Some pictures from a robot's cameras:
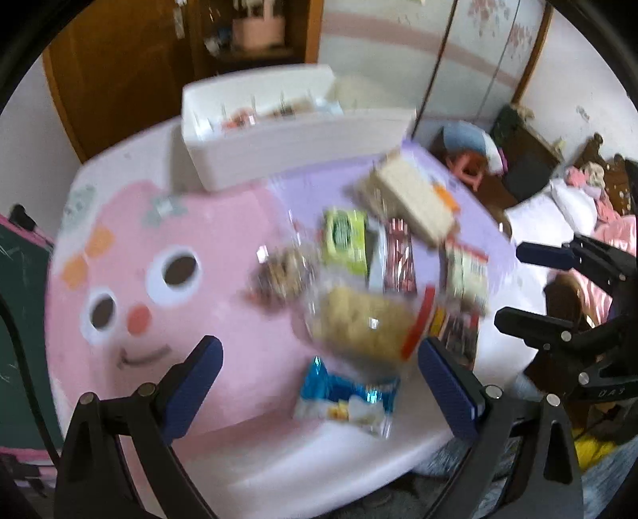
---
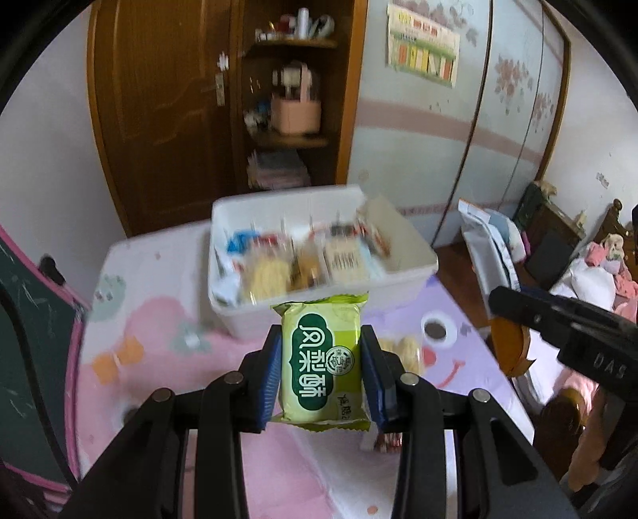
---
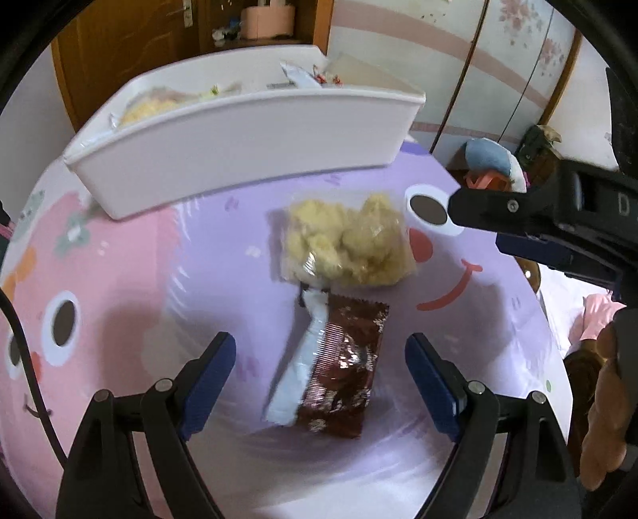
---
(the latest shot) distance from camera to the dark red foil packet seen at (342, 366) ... 5 inches
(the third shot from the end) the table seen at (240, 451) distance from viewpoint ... 6 inches
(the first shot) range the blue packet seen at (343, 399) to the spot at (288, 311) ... 4 inches
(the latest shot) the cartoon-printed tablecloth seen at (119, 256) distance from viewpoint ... 6 inches
